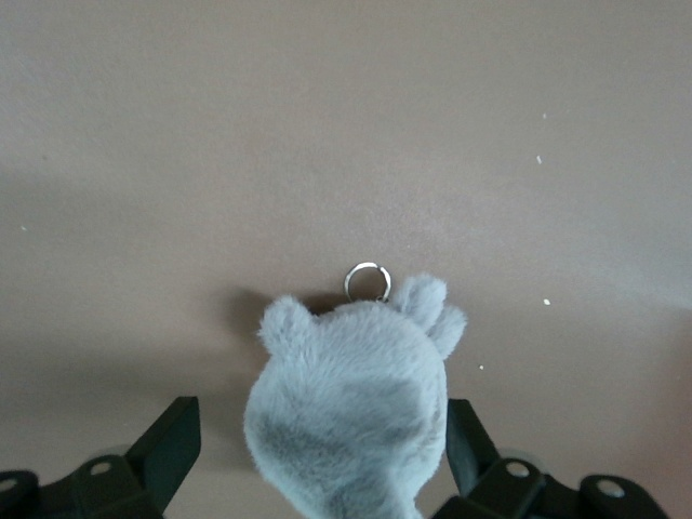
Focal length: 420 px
Hand cam up/down from the gripper axis for the plush @ x=347, y=410 - up
measured depth of the plush @ x=347, y=410 - 6 in
